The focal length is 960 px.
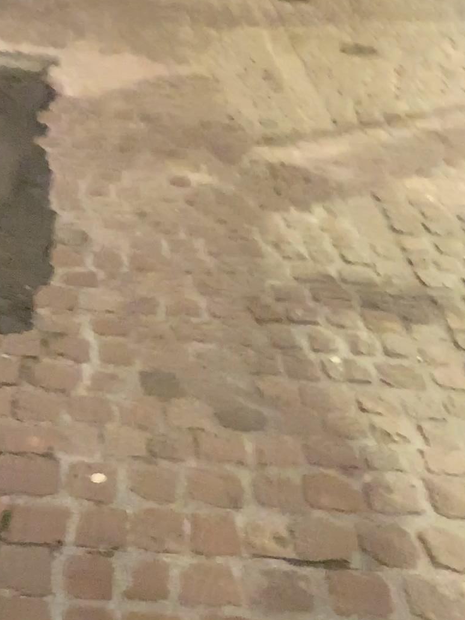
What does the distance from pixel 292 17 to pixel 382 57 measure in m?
0.63

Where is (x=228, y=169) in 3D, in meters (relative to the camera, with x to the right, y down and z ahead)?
(-0.01, -0.45, 3.05)

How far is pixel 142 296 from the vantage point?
7.61 ft

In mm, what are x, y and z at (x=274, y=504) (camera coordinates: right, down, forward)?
(75, 357, 1777)

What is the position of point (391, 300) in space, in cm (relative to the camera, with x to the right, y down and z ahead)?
(41, -2, 249)

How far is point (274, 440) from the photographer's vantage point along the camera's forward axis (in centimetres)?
193

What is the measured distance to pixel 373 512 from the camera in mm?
1801

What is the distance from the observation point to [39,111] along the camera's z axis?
3.23 metres

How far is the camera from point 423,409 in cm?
211

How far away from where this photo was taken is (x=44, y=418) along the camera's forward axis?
6.13ft

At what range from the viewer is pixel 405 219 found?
291 centimetres

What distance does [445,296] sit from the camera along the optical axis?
2.55 meters

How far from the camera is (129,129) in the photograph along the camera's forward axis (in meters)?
3.21

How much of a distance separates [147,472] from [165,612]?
0.32 metres
